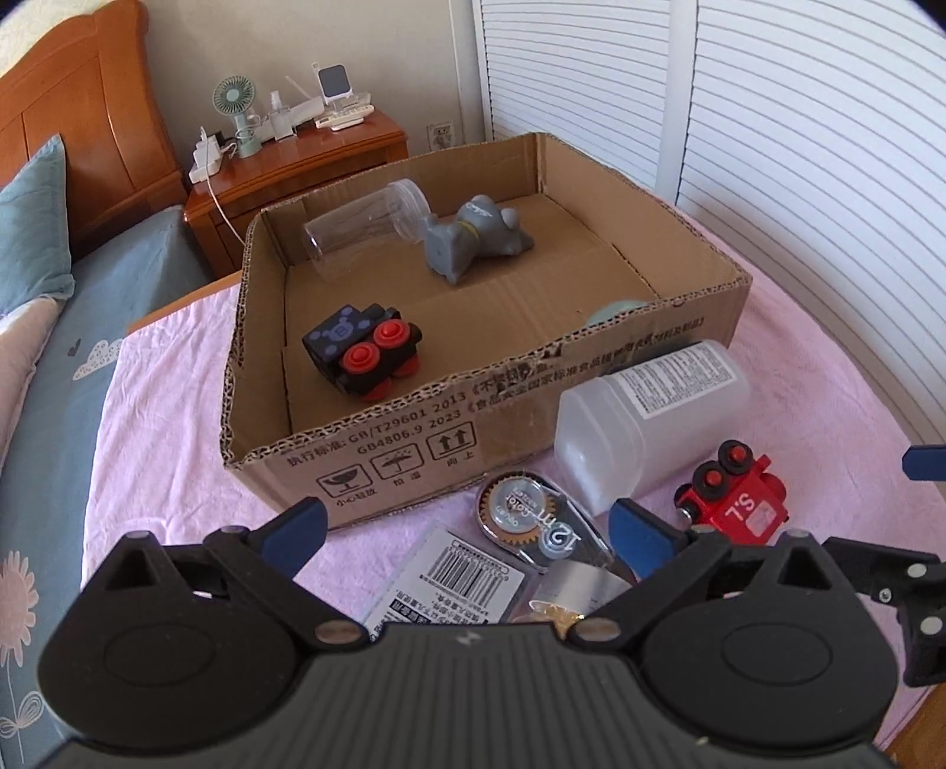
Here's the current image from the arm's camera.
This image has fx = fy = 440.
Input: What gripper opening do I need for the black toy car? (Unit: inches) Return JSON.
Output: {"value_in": 2.0}
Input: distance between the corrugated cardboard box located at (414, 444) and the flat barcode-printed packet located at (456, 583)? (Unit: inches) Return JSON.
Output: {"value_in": 2.4}
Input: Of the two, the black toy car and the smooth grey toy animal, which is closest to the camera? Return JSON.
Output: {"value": "black toy car"}
